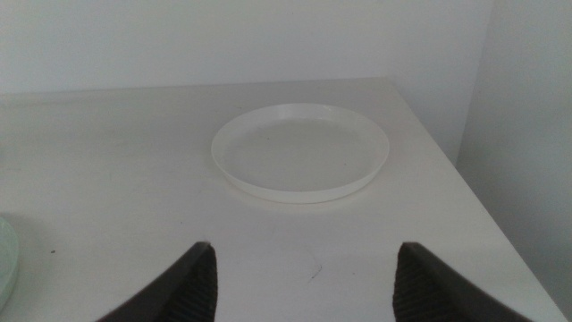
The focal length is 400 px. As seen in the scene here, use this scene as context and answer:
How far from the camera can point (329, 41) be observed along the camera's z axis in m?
0.594

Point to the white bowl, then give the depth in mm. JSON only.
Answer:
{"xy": [299, 153], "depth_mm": 441}

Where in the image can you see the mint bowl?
(4,259)

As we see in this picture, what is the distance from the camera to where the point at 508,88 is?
21.39 inches

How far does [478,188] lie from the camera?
632mm

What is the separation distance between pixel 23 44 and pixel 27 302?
437 millimetres

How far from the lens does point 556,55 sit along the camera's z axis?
45.3 centimetres

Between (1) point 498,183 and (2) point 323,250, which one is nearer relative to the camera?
(2) point 323,250

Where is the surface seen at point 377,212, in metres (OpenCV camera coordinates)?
(0.086, 0.043, 0.355)

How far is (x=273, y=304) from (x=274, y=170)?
0.536ft

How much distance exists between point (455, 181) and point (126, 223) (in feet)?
1.007

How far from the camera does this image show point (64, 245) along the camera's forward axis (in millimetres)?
337

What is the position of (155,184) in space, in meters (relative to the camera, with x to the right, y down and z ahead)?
(-0.125, 0.022, 0.406)

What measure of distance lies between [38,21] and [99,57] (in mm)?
89

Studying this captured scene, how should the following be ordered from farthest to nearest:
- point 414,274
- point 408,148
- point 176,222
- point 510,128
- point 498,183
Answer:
point 498,183
point 510,128
point 408,148
point 176,222
point 414,274

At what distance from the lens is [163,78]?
61.2cm

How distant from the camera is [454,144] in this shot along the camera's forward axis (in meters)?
0.699

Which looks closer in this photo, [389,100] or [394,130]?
[394,130]

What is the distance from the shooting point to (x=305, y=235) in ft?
1.096
